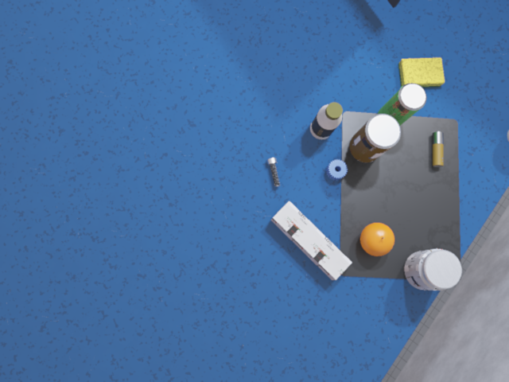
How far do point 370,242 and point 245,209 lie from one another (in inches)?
9.75

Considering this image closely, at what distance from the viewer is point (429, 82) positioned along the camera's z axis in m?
1.087

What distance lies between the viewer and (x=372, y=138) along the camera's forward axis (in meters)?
0.952

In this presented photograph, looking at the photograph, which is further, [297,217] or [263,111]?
[263,111]

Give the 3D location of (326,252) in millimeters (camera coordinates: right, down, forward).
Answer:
(137, 117, 998)

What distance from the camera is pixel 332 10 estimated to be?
112.4 cm

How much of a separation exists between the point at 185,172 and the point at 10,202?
1.101ft

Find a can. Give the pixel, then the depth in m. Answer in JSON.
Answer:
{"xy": [374, 138], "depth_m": 0.952}

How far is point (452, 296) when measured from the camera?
1.890 m

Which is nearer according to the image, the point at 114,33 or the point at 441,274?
the point at 441,274

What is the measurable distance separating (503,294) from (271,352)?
926 millimetres

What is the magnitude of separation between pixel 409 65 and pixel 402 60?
0.062 feet

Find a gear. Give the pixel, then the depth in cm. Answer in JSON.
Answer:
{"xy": [339, 167], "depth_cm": 104.8}

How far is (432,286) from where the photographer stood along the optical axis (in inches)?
37.64

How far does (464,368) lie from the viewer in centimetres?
149.2

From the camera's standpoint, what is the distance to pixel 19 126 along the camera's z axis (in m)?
1.027

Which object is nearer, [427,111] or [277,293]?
[277,293]

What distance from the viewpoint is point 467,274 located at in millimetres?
1898

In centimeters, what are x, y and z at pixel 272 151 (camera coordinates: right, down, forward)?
(3.6, -7.9, 106.0)
